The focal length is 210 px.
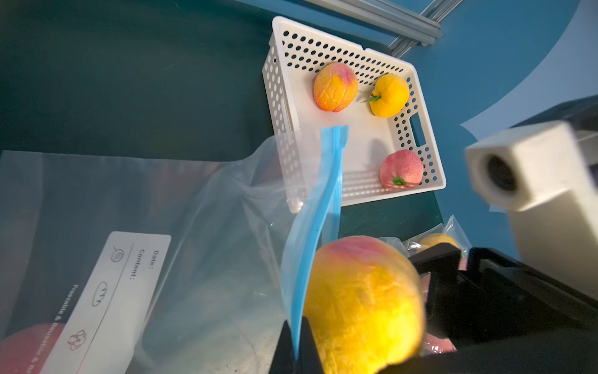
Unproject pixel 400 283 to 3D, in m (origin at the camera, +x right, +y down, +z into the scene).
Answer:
(0.048, 0.036, 0.096)

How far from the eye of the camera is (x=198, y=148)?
274 millimetres

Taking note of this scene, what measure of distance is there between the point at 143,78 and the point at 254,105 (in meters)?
0.140

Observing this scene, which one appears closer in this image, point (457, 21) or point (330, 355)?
point (330, 355)

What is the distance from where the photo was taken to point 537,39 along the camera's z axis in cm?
37.6

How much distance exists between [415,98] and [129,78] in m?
0.486

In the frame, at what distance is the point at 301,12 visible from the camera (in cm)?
40.0

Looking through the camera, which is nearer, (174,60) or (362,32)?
(174,60)

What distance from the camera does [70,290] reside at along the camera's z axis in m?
0.193

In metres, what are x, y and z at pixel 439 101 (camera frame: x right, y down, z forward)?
(0.358, -0.230, 0.519)

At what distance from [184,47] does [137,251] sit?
0.842 ft

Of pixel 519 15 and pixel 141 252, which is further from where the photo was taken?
pixel 519 15

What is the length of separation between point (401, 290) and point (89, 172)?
29.8 centimetres

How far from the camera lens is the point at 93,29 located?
0.242 metres

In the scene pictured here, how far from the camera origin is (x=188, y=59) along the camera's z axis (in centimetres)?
28.8

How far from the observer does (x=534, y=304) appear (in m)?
0.107

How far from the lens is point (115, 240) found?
8.52 inches

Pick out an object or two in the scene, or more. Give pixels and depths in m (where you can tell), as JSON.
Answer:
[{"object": "white perforated basket", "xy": [281, 97]}, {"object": "peach", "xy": [362, 304], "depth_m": 0.089}]
